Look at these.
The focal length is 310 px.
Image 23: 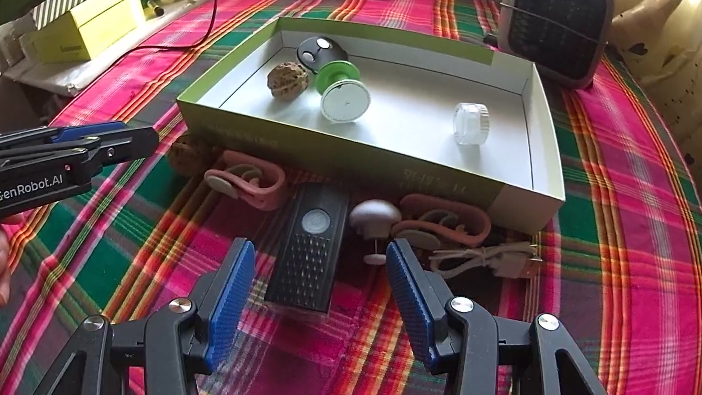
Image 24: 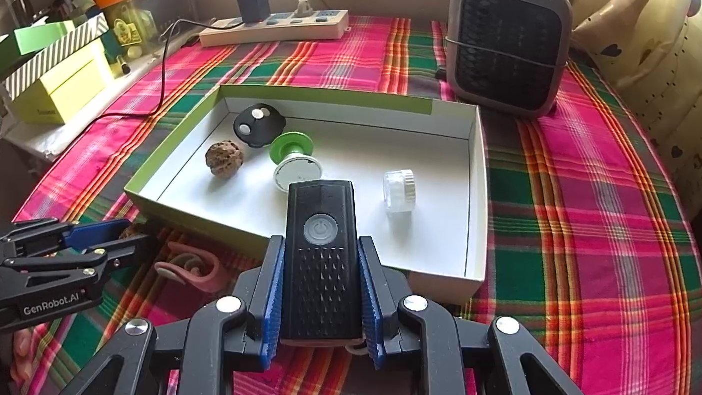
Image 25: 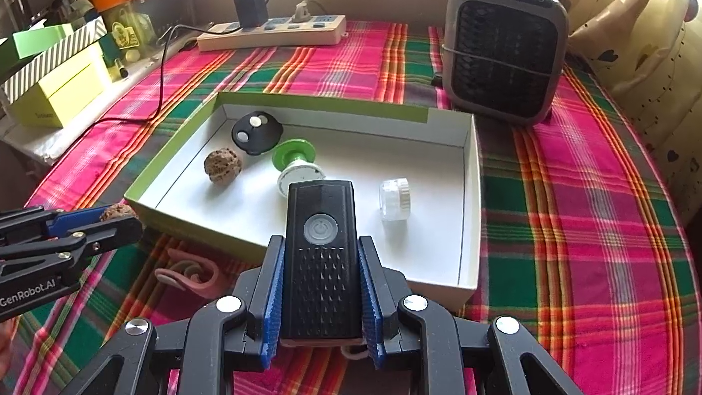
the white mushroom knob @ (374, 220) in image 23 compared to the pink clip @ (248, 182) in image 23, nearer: the white mushroom knob
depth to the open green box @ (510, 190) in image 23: 13cm
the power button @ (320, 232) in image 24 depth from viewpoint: 11cm
